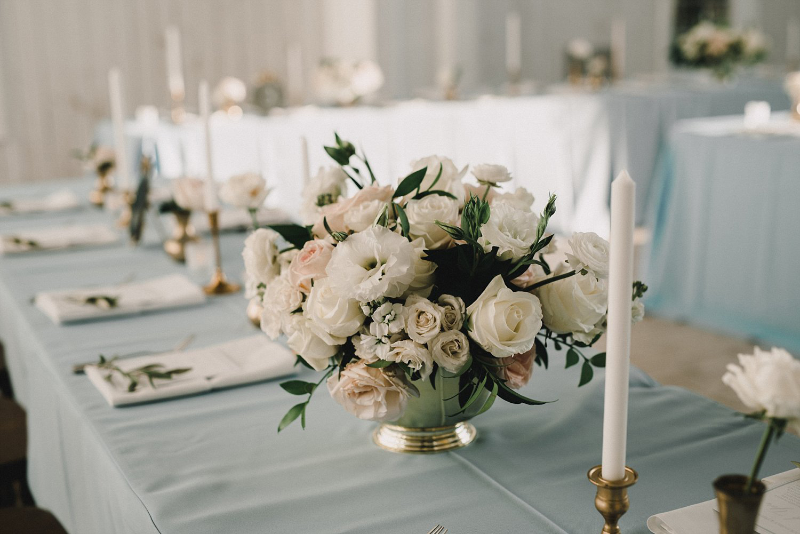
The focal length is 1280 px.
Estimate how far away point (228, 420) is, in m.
1.387
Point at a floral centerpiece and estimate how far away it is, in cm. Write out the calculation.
Position in the image: (425, 295)
Opposite edges: (249, 276), (640, 315)
Size in pixels = √((640 − 249)² + (315 − 276)²) = 393 px
Real size ≈ 36.5 cm
Distance from the camera = focal length × real size ÷ size in pixels = 1280 × 36.5 ÷ 393 = 118.9 cm
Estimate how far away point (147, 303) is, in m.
1.843
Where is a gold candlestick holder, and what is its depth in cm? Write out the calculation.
Position in the image: (218, 274)
Opposite edges: (212, 211), (222, 294)
Size in pixels = √((222 − 212)² + (294 − 211)²) = 84 px
Real size ≈ 12.6 cm
Distance from the camera = focal length × real size ÷ size in pixels = 1280 × 12.6 ÷ 84 = 192.0 cm
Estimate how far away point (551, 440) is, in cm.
130.9
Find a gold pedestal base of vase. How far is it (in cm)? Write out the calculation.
Position in the image: (424, 438)
Opposite edges: (373, 439), (477, 435)
Size in pixels = √((477 − 373)² + (439 − 435)²) = 104 px
Real size ≈ 10.5 cm
Distance from the camera = focal length × real size ÷ size in pixels = 1280 × 10.5 ÷ 104 = 129.2 cm
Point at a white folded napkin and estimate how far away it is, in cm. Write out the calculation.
Position in the image: (201, 371)
Opposite edges: (96, 387), (293, 355)
Size in pixels = √((293 − 96)² + (387 − 355)²) = 200 px
Real size ≈ 23.5 cm
Distance from the camera = focal length × real size ÷ size in pixels = 1280 × 23.5 ÷ 200 = 150.4 cm
